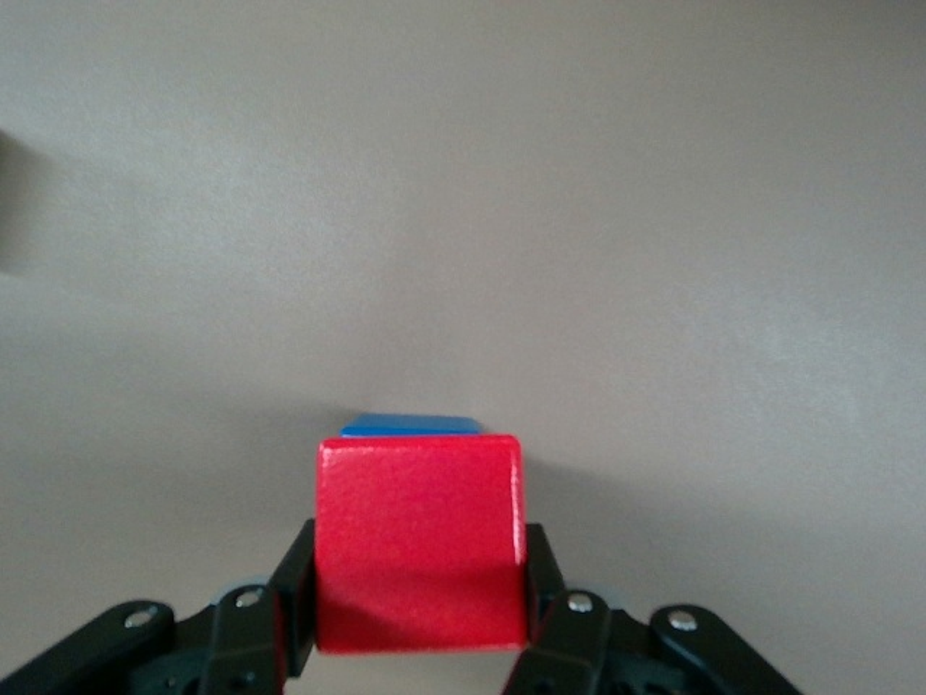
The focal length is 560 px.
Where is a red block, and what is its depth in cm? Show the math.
Position in the image: (420, 514)
Edge pixels: (417, 437), (423, 649)
Span in the image = √((423 - 417)² + (649 - 437)²) = 212 px
Real span ≈ 5.1 cm
Distance = focal length · real span / span in the image = 560 · 5.1 / 212 = 13.5 cm
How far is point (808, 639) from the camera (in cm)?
24.4
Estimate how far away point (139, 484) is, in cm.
22.8
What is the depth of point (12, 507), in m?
0.225
